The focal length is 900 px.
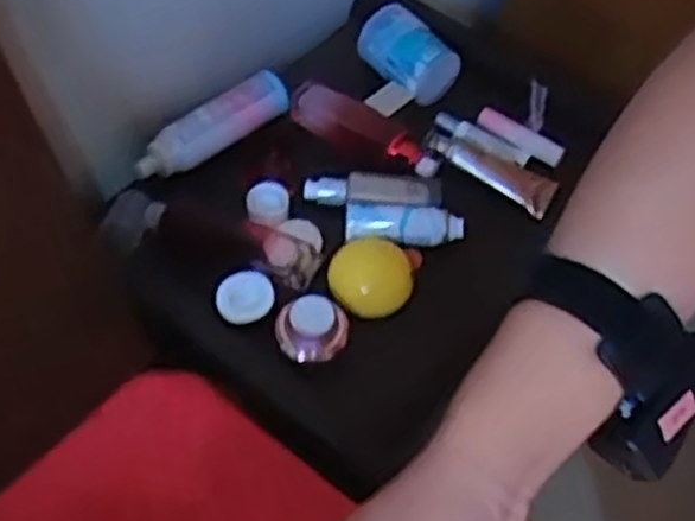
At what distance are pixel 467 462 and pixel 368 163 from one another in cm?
54.1

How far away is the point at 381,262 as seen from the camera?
0.782 m

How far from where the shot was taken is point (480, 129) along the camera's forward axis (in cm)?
89.4

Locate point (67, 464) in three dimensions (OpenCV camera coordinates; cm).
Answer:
(-20.0, 14.6, 64.8)

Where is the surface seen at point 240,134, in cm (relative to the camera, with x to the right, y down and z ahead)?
(-10.2, -12.0, 87.5)

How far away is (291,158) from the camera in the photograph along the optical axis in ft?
2.788

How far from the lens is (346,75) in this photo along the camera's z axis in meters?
0.913

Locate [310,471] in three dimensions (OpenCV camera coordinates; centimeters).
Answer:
(-2.8, 15.9, 67.7)

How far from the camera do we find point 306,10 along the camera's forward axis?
1.004m

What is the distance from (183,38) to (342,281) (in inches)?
10.97

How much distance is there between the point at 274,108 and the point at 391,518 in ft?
1.992

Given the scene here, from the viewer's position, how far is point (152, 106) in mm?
899

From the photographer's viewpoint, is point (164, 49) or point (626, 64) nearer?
point (164, 49)

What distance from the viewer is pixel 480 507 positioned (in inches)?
13.24

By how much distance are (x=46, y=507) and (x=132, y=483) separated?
0.196ft

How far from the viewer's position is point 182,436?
672mm

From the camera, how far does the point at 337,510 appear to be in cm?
66.5

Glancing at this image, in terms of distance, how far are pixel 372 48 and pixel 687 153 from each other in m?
0.595

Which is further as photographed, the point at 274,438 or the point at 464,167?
the point at 464,167

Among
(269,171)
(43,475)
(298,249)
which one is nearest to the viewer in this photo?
(43,475)

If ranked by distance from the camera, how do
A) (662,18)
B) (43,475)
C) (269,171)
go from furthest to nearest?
(662,18)
(269,171)
(43,475)

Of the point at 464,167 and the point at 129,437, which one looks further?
the point at 464,167

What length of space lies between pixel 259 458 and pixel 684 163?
0.418m
